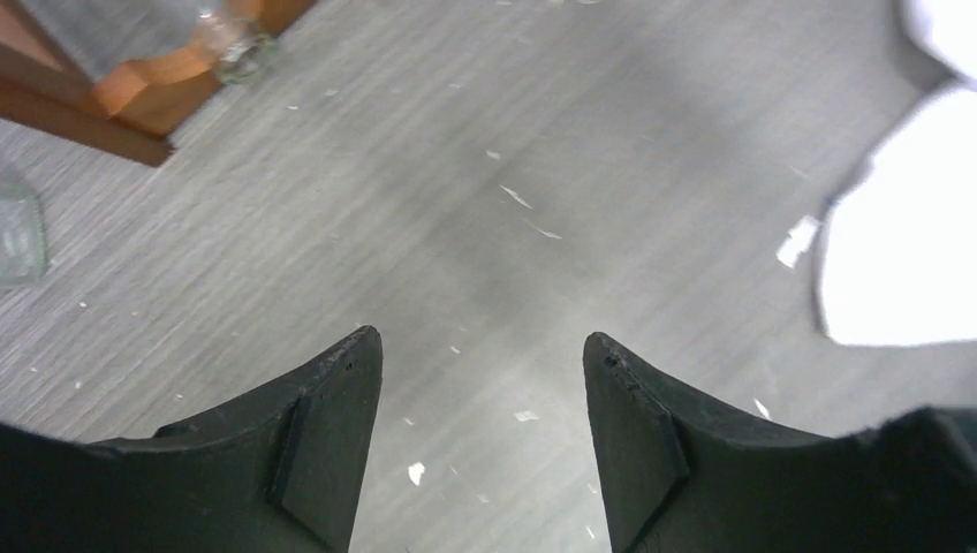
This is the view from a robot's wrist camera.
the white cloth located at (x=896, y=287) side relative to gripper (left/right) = right
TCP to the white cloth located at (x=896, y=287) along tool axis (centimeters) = 7.6
